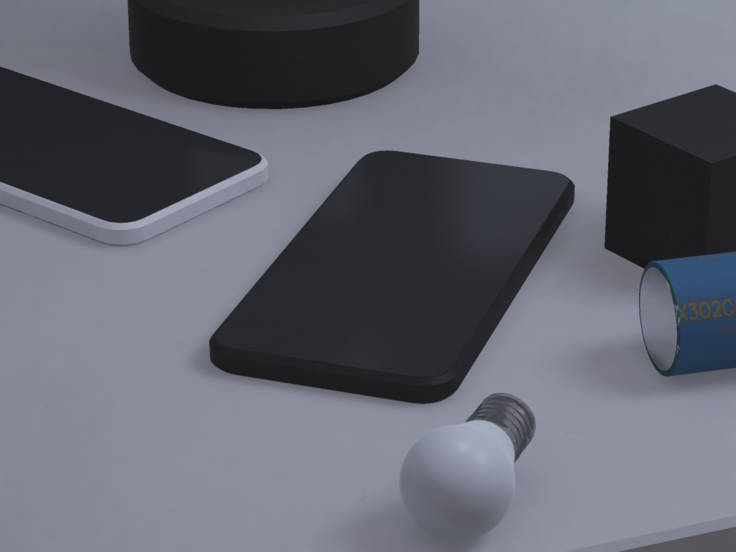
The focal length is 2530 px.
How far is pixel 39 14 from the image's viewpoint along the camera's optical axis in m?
0.99

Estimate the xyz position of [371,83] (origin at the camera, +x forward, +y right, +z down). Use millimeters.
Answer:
(910, 1, -69)

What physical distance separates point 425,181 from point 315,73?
0.09m

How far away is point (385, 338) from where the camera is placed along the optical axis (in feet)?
2.38

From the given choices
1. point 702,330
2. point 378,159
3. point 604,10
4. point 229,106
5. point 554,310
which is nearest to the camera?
point 702,330

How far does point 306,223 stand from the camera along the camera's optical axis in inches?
31.39

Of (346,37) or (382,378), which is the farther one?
(346,37)

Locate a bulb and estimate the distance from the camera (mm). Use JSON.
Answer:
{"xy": [467, 470], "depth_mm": 628}

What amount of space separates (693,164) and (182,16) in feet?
0.73

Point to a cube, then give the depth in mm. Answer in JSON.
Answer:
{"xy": [673, 178], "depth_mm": 764}

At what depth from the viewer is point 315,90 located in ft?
2.95

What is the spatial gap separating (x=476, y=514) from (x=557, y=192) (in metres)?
0.21

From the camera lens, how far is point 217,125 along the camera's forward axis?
2.920ft

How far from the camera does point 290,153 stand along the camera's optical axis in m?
0.87

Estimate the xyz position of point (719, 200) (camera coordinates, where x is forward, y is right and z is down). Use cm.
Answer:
(75.6, 10.5, -2.3)

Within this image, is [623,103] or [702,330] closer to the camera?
[702,330]

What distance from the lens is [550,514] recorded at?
65.6 centimetres

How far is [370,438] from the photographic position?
0.69m

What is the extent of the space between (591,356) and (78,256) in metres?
0.17
